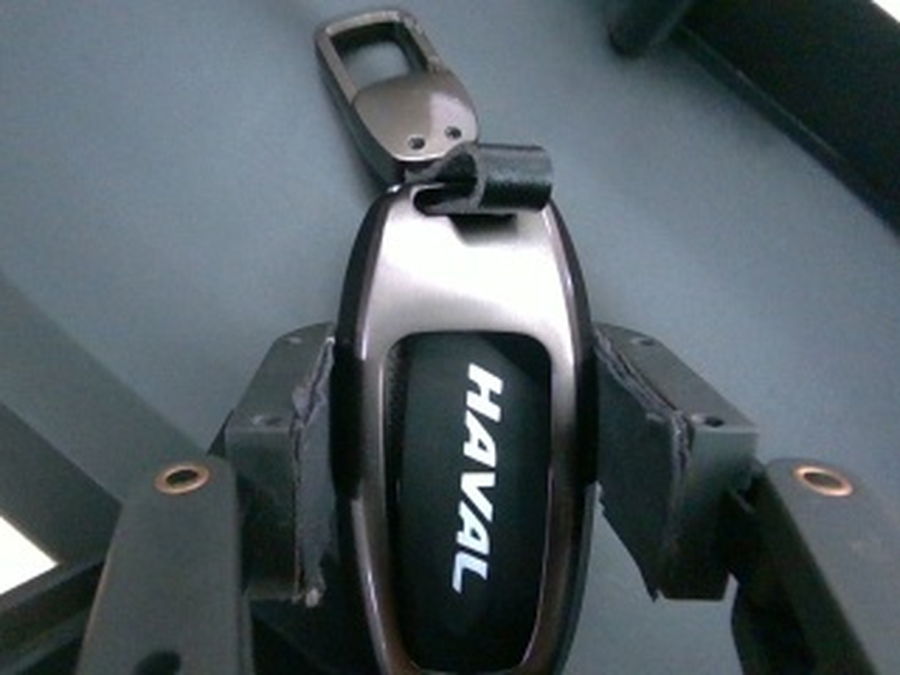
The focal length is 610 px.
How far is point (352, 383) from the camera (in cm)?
8.8
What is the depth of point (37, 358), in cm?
11.9
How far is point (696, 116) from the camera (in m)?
0.13
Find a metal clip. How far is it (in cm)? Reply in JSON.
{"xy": [409, 113], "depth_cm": 10.7}
